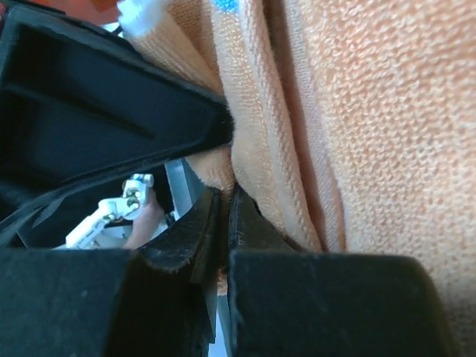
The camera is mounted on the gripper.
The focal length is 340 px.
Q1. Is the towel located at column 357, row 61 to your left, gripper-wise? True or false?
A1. false

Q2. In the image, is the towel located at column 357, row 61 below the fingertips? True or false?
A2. false

